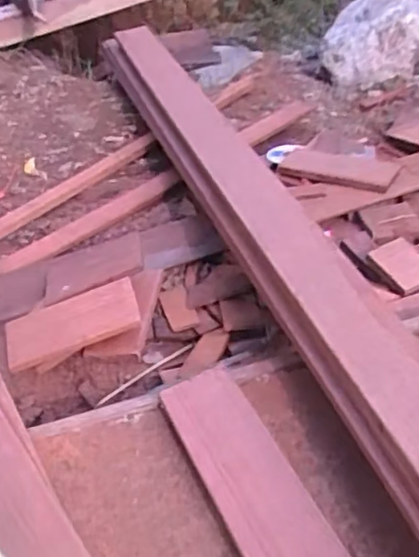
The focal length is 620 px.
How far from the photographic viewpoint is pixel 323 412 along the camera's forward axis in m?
0.519

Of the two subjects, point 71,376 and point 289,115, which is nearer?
point 71,376

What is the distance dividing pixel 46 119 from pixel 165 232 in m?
0.433

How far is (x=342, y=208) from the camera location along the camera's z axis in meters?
0.781

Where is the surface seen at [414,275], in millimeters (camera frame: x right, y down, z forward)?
(215, -3, 660)

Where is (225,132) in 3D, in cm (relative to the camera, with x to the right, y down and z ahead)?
(2.0, -19.4, 83.3)

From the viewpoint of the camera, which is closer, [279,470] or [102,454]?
[279,470]

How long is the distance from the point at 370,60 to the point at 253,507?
847 millimetres

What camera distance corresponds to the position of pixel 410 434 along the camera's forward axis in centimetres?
40.5

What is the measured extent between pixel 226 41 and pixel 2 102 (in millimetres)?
1443

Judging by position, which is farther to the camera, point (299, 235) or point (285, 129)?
point (285, 129)

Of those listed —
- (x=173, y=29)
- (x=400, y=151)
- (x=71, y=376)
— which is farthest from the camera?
(x=173, y=29)

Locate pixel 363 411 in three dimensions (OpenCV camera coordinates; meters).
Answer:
(0.107, 0.093, 0.433)

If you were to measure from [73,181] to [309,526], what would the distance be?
0.641 metres

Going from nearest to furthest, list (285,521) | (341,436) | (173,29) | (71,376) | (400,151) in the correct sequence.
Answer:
(285,521) → (341,436) → (71,376) → (400,151) → (173,29)

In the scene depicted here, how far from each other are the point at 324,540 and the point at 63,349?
1.097 feet

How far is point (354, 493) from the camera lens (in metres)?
0.466

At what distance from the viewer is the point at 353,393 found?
44.5 centimetres

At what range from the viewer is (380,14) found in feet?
3.407

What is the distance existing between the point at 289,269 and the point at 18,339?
0.976 ft

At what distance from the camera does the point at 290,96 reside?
1.090 meters

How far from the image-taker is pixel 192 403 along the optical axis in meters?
0.512

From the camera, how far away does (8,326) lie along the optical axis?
66.6 cm
